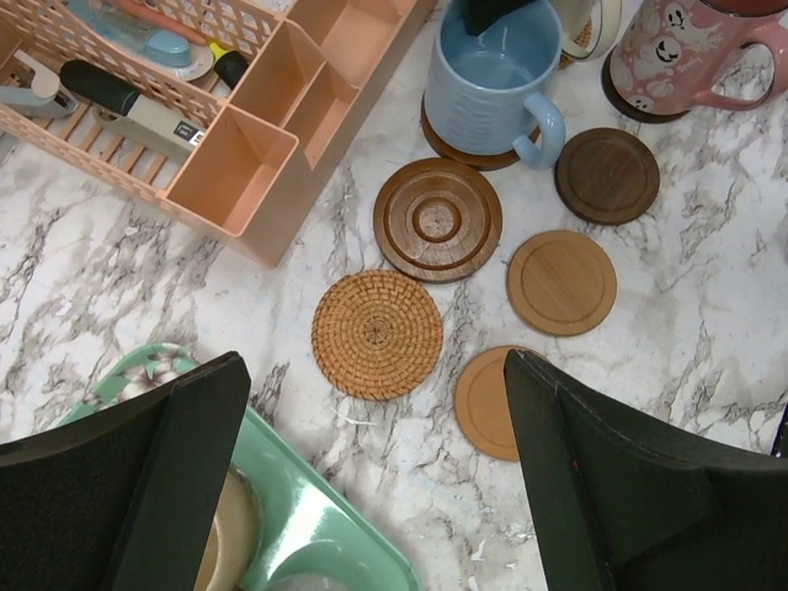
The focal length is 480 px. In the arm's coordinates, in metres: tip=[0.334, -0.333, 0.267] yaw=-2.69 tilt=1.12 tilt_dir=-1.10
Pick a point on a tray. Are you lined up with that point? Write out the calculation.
Tray: at (315, 534)
Where the gripper would land if lowered straight down: (400, 398)
Gap right in the picture ≈ -0.066 m
Gap up in the picture ≈ -0.101 m
Picture right, in the arm's axes = (cos(yaw), sin(yaw)) = (cos(-2.69), sin(-2.69)) = (-0.900, -0.436)
Picture up, in the arm's axes = (-sin(yaw), cos(yaw)) = (0.436, -0.900)
Move = gap right × picture right + gap up × picture up = -0.066 × (-0.900, -0.436) + (-0.101) × (0.436, -0.900) = (0.015, 0.120) m
Goal = tip + move = (0.334, -0.333) + (0.015, 0.120) = (0.349, -0.213) m
Length of the move = √(0.015² + 0.120²) = 0.121 m
Lined up (within 0.02 m)? 0.121 ≥ 0.02, so no
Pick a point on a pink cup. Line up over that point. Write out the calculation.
Pink cup: at (680, 46)
Where the gripper would land if lowered straight down: (400, 398)
Gap right in the picture ≈ 0.209 m
Gap up in the picture ≈ 0.242 m
Picture right, in the arm's axes = (cos(yaw), sin(yaw)) = (cos(-2.69), sin(-2.69)) = (-0.900, -0.436)
Picture up, in the arm's axes = (-sin(yaw), cos(yaw)) = (0.436, -0.900)
Move = gap right × picture right + gap up × picture up = 0.209 × (-0.900, -0.436) + 0.242 × (0.436, -0.900) = (-0.083, -0.309) m
Goal = tip + move = (0.334, -0.333) + (-0.083, -0.309) = (0.251, -0.642) m
Length of the move = √((-0.083)² + (-0.309)²) = 0.320 m
Lined up before the move (within 0.02 m)? 0.320 ≥ 0.02, so no
